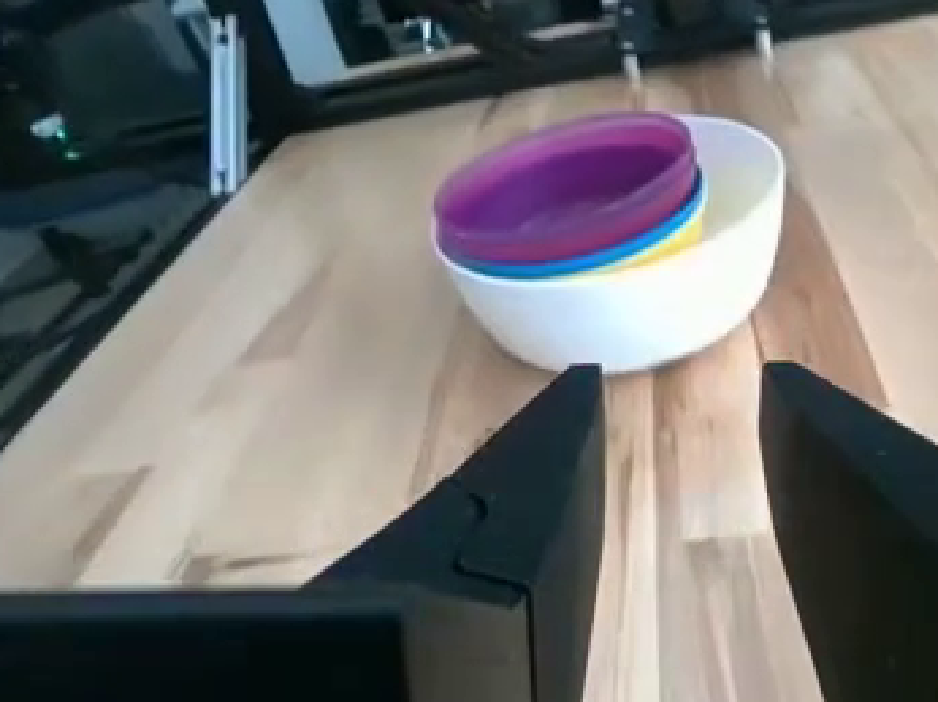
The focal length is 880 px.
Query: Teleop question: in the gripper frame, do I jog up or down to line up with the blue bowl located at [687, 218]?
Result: down
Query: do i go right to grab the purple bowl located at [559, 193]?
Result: nope
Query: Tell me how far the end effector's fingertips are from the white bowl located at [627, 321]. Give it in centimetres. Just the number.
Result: 23.0
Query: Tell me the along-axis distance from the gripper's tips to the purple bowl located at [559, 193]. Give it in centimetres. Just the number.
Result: 32.7
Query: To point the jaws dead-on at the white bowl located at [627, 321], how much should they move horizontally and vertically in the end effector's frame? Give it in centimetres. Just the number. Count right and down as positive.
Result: [-0.1, 9.0]
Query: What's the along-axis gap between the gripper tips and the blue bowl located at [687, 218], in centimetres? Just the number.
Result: 24.3
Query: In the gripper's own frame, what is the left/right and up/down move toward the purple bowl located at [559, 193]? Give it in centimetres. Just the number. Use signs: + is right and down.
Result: [-3.3, 7.4]
